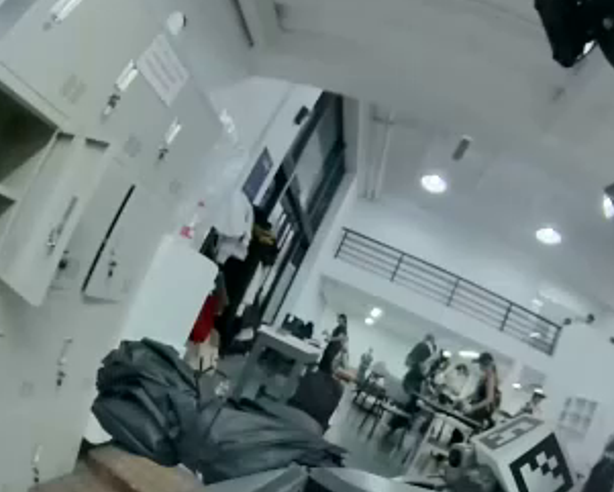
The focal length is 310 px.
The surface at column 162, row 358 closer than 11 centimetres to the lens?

Nope

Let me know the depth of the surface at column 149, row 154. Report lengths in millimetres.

Approx. 1069 millimetres

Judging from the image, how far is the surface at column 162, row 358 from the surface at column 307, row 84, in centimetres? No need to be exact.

Approx. 225 centimetres

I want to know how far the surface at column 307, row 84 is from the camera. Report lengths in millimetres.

Approx. 2117 millimetres

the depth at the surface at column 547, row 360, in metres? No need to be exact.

Approx. 4.74 metres

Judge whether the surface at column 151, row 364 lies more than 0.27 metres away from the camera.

Nope

